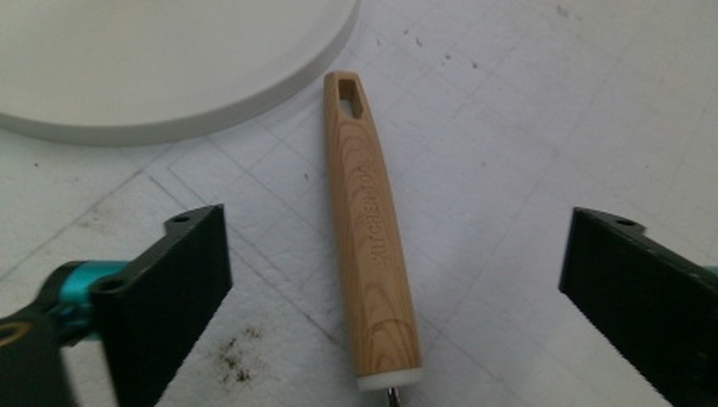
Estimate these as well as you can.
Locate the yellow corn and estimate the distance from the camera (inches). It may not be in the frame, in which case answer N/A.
N/A
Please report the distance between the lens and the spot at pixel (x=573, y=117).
7.0 in
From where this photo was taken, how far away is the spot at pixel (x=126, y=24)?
6.2 in
